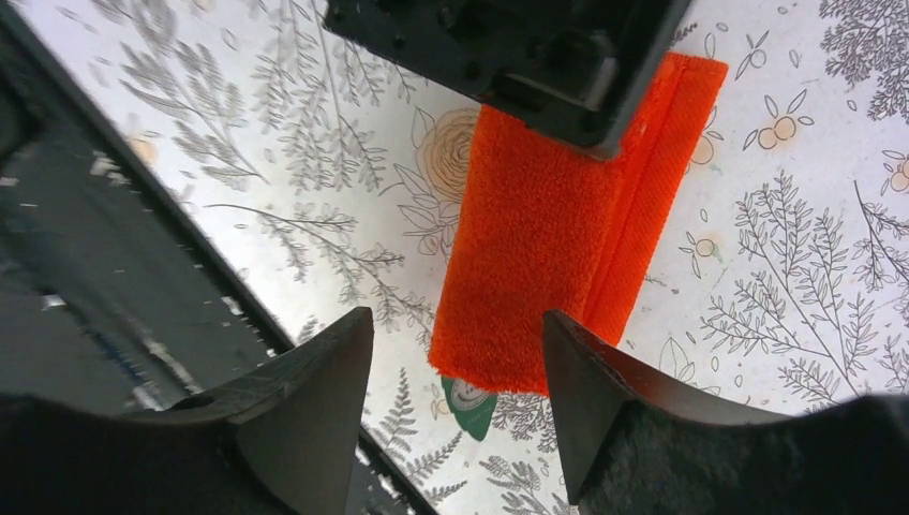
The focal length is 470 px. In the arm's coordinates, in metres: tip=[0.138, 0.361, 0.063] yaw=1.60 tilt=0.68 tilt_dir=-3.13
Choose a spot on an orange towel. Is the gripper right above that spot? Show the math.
Orange towel: at (563, 214)
Where the gripper would land: (456, 299)
Error right in the picture ≈ 0.038 m
Error up in the picture ≈ 0.031 m
Picture right, in the arm's axes = (cos(yaw), sin(yaw)) = (cos(1.60), sin(1.60)) = (-0.029, 1.000)
Picture up, in the arm's axes = (-sin(yaw), cos(yaw)) = (-1.000, -0.029)
Move = error right * picture right + error up * picture up = 0.038 * (-0.029, 1.000) + 0.031 * (-1.000, -0.029) = (-0.032, 0.037) m
Goal = tip + move = (0.138, 0.361) + (-0.032, 0.037) = (0.106, 0.398) m
Distance to move = sqrt((-0.032)^2 + 0.037^2) = 0.049 m
Lined up (within 0.02 m)? 0.049 >= 0.02, so no
